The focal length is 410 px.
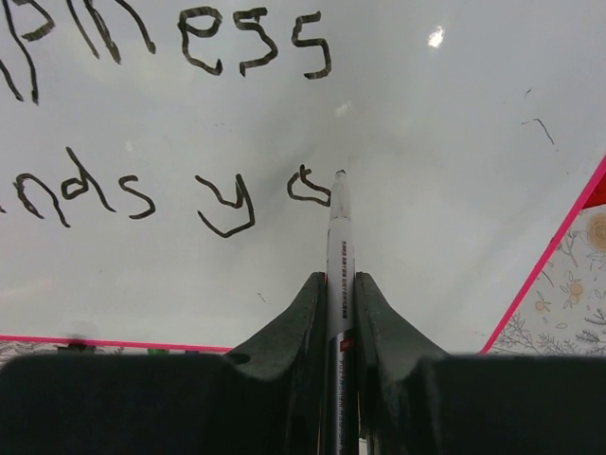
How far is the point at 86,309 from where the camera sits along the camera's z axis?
11.67 inches

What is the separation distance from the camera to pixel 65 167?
0.737ft

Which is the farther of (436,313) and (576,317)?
(576,317)

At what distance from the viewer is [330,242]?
14.9cm

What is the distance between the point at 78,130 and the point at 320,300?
16.4 cm

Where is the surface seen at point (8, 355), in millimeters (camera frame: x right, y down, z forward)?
(-232, 102, 344)

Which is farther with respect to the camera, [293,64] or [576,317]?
[576,317]

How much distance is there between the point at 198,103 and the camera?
0.655 ft

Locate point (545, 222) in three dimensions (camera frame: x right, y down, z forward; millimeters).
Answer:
(149, -3, 237)

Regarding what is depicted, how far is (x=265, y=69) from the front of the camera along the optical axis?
0.19 metres

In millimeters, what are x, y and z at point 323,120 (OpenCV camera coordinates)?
(11, -52, 202)

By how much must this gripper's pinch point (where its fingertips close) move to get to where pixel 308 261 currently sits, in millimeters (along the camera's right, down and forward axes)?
(-10, 1, 114)

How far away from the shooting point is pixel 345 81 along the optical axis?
189 millimetres

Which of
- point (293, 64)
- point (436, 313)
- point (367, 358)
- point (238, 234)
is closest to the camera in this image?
point (367, 358)

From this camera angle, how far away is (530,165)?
21.3cm

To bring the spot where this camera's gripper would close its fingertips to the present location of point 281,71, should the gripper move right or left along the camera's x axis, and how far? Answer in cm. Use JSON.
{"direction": "left", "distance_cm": 2.3}

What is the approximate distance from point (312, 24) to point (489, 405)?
176 millimetres

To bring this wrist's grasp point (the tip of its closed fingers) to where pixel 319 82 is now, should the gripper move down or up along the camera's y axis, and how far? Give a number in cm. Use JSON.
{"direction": "up", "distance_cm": 8.7}

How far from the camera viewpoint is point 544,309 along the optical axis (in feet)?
1.20

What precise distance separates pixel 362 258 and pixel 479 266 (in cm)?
8.0

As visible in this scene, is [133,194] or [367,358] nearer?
[367,358]

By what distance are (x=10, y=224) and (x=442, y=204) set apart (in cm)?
24.9

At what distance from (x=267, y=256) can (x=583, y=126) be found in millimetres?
192

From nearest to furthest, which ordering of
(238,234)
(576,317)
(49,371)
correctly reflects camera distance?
1. (49,371)
2. (238,234)
3. (576,317)

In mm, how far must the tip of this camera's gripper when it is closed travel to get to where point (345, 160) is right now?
88

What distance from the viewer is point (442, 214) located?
0.774 feet

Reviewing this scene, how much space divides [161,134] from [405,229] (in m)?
0.14
